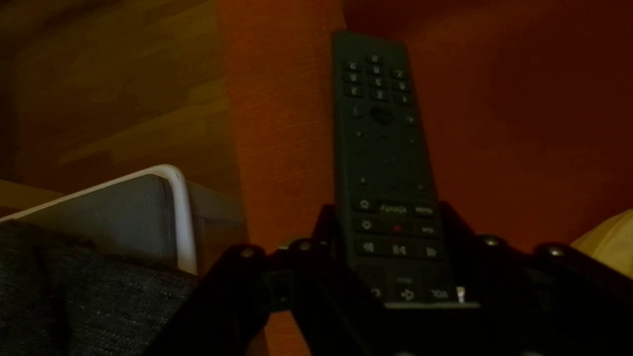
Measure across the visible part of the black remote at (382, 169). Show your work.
Real size: about 4.4 cm
Edges: (335, 179), (429, 160)
Size in the image = sqrt((429 - 335)^2 + (179 - 160)^2) = 96 px
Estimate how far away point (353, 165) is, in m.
0.157
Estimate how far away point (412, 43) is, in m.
0.443
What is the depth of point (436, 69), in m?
0.427
